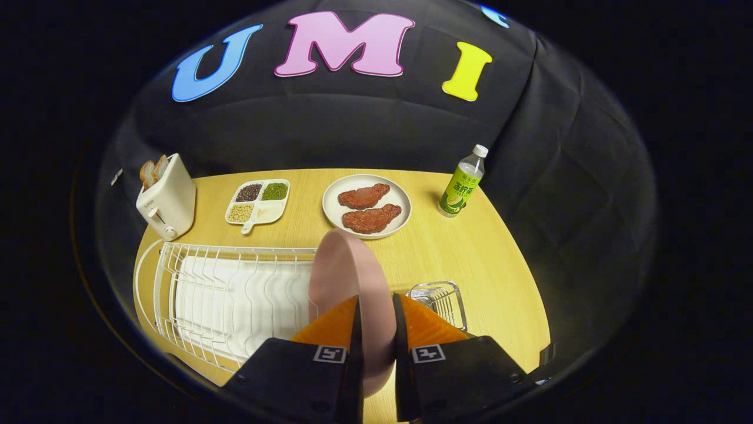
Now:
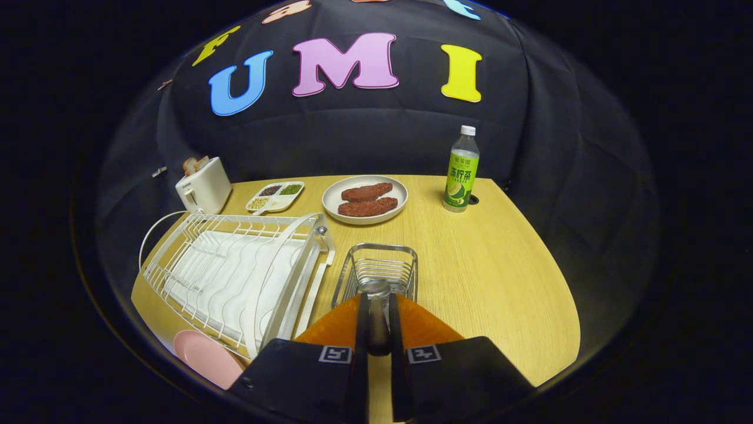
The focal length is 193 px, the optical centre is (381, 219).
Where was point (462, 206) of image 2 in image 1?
[456, 212]
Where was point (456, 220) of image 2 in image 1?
[451, 226]
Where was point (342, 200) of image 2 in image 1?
[342, 207]
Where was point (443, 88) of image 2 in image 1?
[445, 84]
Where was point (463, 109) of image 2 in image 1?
[457, 107]
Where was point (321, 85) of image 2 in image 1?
[313, 65]
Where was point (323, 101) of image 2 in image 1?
[311, 83]
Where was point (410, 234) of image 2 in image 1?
[418, 244]
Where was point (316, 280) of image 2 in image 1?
hidden
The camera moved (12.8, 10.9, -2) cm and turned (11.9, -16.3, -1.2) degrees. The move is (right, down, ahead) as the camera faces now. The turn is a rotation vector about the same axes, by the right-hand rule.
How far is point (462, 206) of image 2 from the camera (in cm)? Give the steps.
Same point in image 1: (456, 212)
Lens distortion: small
With the camera's turn undone = (456, 212) rotated by (-11.9, 16.3, 1.2) degrees = (531, 258)
Disparity in x = 531 - 462 = 69 px
Pixels from centre = 531 - 381 = 150 px
Depth = (focal length * move right - pixels from centre * move ahead) / disparity = (193 * 12.8 - 150 * (-2)) / 69 = (2470.4 - (-300)) / 69 = 2770.4 / 69 = 40.2 cm
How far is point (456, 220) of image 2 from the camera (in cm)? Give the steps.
Same point in image 1: (451, 226)
Lens distortion: small
With the camera's turn undone = (451, 226) rotated by (-11.9, 16.3, 1.2) degrees = (526, 275)
Disparity in x = 526 - 456 = 70 px
Pixels from centre = 526 - 381 = 145 px
Depth = (focal length * move right - pixels from centre * move ahead) / disparity = (193 * 12.8 - 145 * (-2)) / 70 = (2470.4 - (-290)) / 70 = 2760.4 / 70 = 39.4 cm
